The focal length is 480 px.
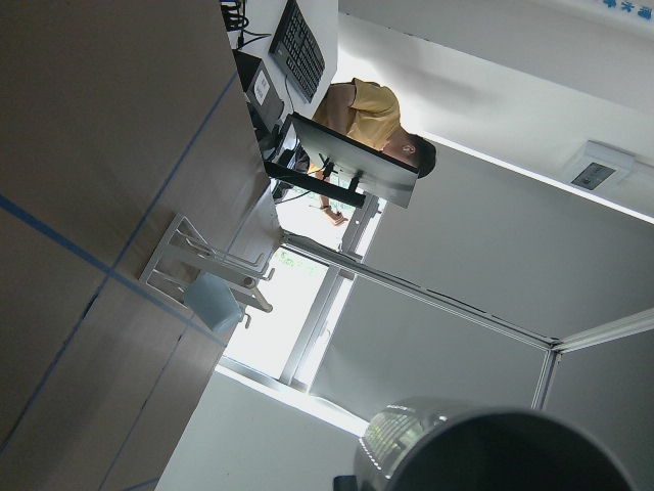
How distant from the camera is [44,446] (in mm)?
706

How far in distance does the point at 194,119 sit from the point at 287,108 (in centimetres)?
72.3

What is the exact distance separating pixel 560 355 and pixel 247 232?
0.973 m

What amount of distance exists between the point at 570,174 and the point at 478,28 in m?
0.942

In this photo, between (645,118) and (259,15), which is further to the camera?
(645,118)

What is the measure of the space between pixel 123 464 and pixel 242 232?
1.896 ft

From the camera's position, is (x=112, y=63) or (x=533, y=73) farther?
(x=533, y=73)

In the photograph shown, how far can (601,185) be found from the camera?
8.340 feet

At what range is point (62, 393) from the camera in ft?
2.288

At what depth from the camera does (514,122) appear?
2.495 m

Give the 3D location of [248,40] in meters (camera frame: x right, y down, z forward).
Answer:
(-0.172, -0.454, 1.040)

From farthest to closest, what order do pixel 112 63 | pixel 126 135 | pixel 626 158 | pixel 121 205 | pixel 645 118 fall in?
pixel 626 158, pixel 645 118, pixel 121 205, pixel 126 135, pixel 112 63

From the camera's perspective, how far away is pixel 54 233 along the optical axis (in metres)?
0.551

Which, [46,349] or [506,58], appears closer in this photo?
[46,349]

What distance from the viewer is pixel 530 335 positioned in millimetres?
1433

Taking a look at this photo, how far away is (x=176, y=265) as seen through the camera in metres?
0.893

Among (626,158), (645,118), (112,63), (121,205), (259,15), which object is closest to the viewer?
(112,63)

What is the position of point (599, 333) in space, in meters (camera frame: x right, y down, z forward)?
(0.662, 0.209, 1.155)

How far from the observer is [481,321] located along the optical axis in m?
1.446

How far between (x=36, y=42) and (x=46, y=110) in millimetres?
68

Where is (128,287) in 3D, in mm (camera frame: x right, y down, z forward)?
(-318, 63, 760)

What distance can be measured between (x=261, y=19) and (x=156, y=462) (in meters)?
1.126

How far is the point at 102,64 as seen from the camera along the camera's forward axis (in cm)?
52.1
